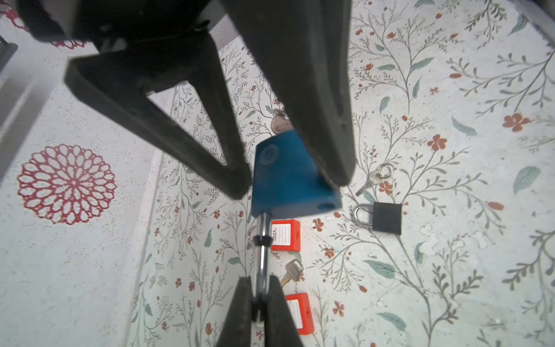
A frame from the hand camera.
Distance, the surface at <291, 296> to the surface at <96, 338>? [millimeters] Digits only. 446
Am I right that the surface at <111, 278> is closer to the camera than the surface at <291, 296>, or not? no
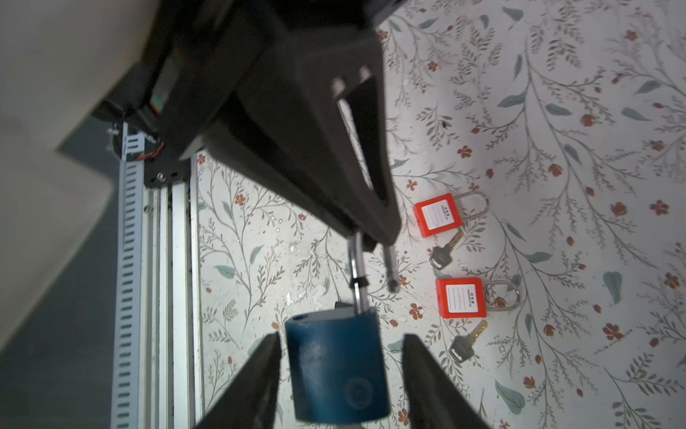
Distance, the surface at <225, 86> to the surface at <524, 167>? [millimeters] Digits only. 351
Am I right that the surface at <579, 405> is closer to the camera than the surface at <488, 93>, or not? yes
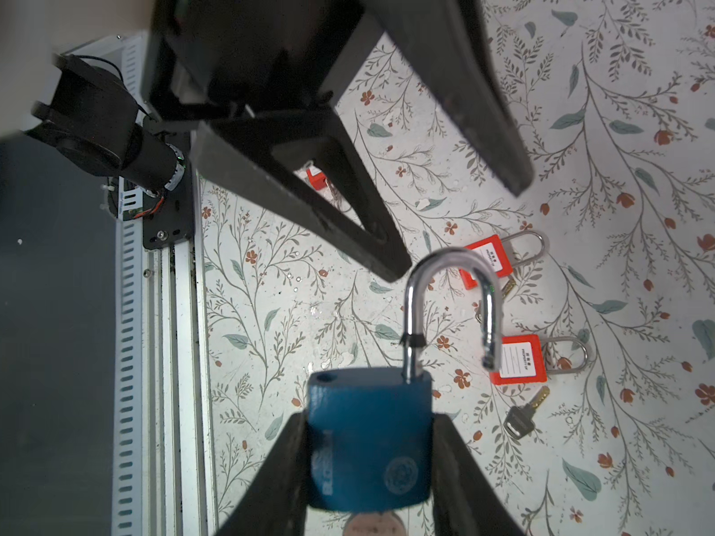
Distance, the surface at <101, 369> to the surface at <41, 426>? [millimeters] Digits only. 101
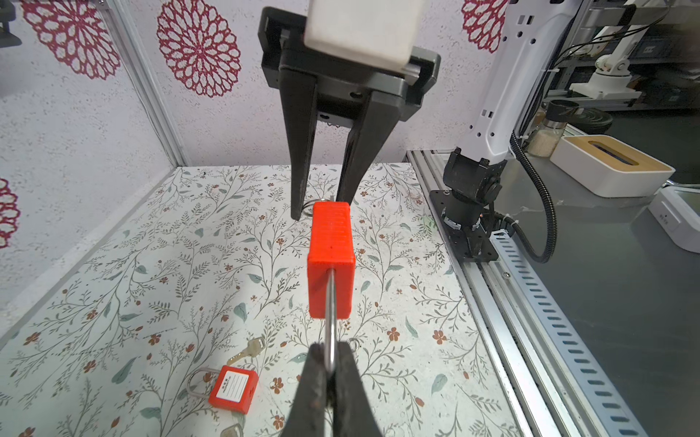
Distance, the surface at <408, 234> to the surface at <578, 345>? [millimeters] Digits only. 273
